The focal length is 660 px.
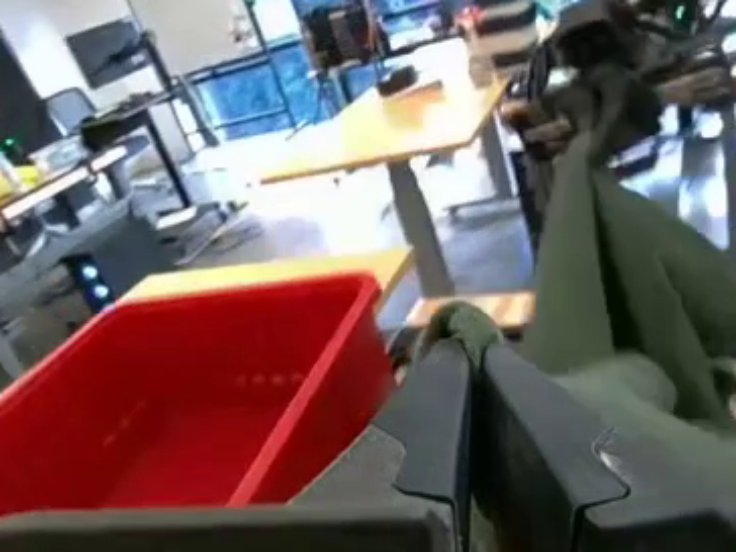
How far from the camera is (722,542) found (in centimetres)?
3.5

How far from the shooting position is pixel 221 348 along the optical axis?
2.998 ft

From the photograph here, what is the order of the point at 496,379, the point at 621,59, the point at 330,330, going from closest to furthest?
the point at 496,379
the point at 621,59
the point at 330,330

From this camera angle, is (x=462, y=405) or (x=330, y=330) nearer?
(x=462, y=405)

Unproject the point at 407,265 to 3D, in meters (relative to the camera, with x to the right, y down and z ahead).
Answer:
(0.078, -0.020, 1.261)

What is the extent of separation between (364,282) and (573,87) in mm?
356

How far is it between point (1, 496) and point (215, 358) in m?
0.289

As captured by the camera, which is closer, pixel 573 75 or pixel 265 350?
pixel 573 75

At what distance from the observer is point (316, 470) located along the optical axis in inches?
24.97

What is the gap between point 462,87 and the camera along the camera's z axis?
2.397m

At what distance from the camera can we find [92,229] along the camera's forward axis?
134.34 inches

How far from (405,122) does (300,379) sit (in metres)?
1.478

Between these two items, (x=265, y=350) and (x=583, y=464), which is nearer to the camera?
(x=583, y=464)

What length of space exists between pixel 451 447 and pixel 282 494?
0.543 metres

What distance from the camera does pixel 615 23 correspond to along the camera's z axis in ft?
1.628

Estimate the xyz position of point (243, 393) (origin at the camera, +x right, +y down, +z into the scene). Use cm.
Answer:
(-17.1, 16.3, 93.1)

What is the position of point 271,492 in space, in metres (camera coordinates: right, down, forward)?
(-0.080, 0.183, 0.564)

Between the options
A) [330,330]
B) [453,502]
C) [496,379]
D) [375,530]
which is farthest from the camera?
[330,330]

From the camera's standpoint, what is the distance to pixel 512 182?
3.124m

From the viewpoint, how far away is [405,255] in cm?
127.2

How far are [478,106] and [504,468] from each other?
7.051ft

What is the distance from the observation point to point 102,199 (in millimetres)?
3578

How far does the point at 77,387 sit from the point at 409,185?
1516 mm
